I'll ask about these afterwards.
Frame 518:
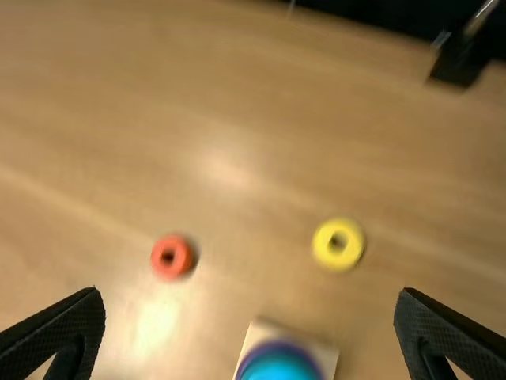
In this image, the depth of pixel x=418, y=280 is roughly 29.7 cm.
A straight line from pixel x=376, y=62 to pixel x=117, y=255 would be 37.9 cm long.
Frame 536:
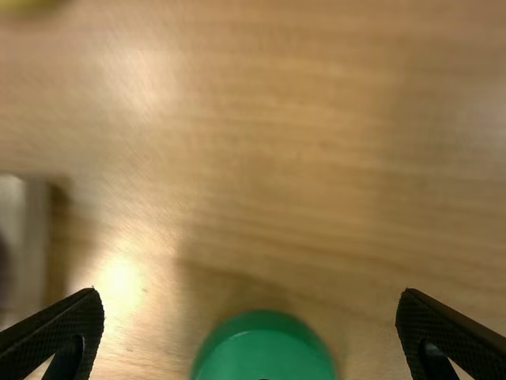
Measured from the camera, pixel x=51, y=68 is 13.8 cm away.
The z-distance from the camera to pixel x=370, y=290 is 13.3 cm.
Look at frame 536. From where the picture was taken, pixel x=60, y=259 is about 13.6 cm away.
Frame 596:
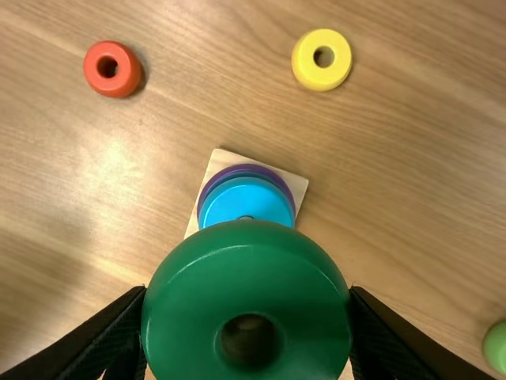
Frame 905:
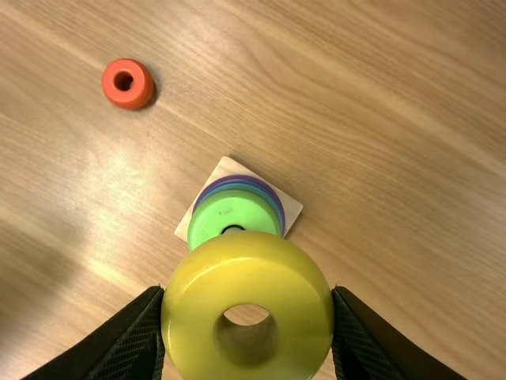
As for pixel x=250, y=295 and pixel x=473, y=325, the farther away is pixel x=473, y=325.
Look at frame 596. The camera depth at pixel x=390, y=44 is 26.0 cm.
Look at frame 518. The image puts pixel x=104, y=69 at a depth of 41.5 cm.
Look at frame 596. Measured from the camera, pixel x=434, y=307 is 29.5 cm away.
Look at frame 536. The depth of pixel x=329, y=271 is 13.4 cm.
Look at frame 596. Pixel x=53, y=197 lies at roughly 27.0 cm from the camera.
